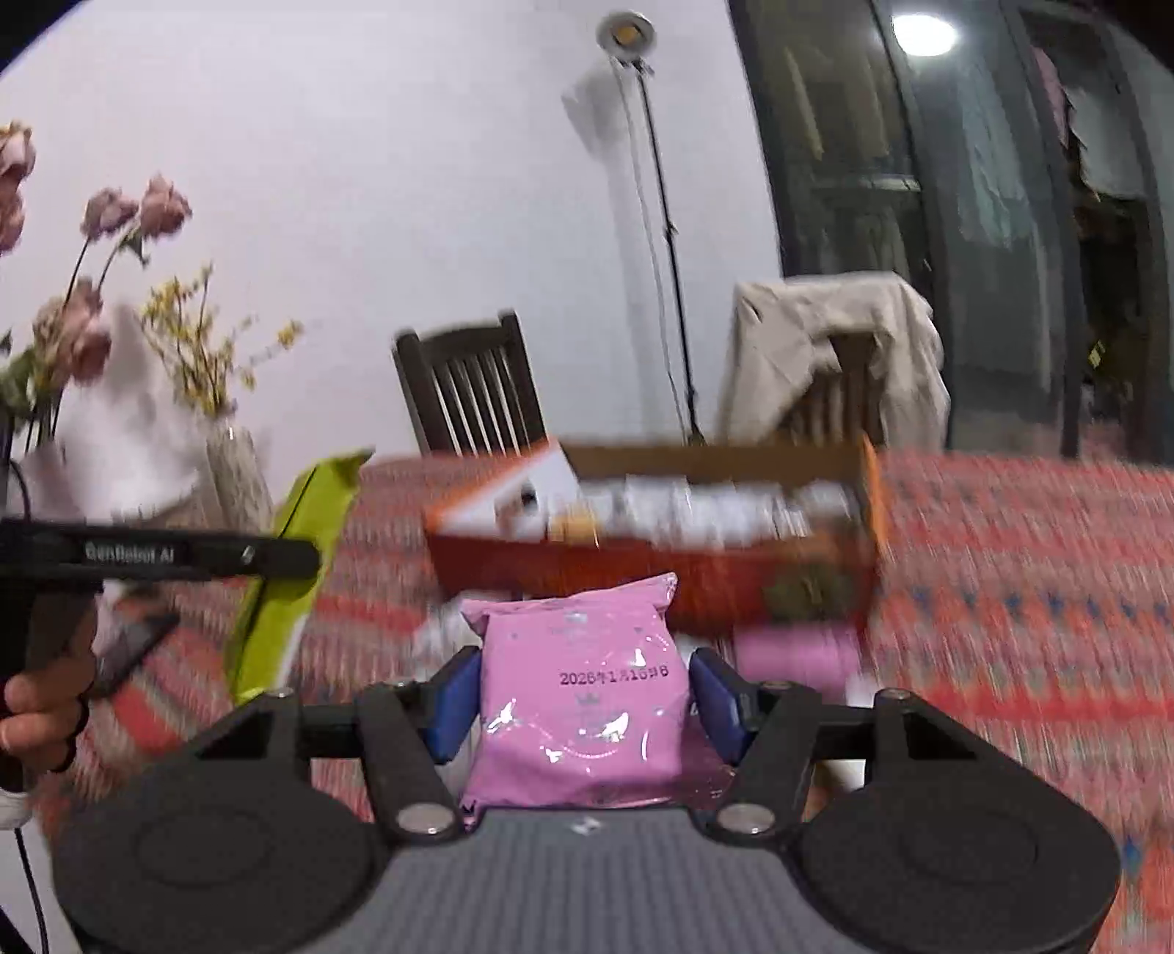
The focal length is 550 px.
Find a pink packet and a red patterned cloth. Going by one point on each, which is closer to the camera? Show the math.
Pink packet: at (585, 680), depth ≈ 12.1 cm
Red patterned cloth: at (1025, 610), depth ≈ 28.4 cm
Compare the depths: 12.1 < 28.4
Answer: pink packet
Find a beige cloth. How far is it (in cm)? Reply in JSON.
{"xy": [784, 323], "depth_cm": 116.3}
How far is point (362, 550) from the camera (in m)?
0.567
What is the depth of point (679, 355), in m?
1.893
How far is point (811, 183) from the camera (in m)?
1.719
